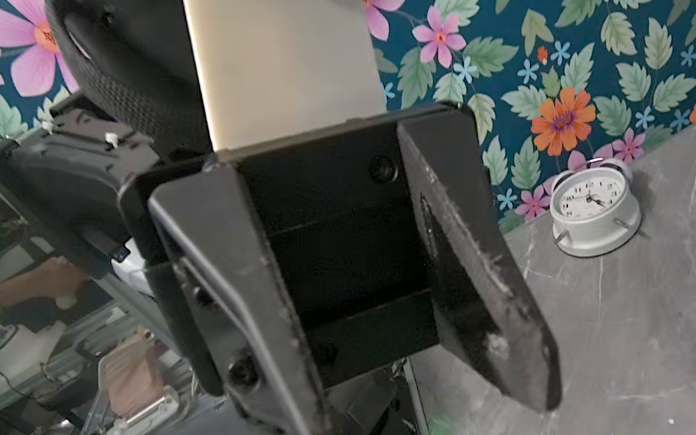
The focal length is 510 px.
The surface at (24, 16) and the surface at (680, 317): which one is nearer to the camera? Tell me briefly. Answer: It's the surface at (680, 317).
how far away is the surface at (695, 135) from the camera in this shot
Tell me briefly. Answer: About 650 mm.
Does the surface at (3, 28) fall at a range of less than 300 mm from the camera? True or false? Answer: false
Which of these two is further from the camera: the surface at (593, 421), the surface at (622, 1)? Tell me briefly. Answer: Looks like the surface at (622, 1).
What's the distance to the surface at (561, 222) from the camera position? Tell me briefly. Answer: The camera is 608 mm from the surface at (561, 222).
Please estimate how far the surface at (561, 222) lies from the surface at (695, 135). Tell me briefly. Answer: Roughly 255 mm in a straight line.
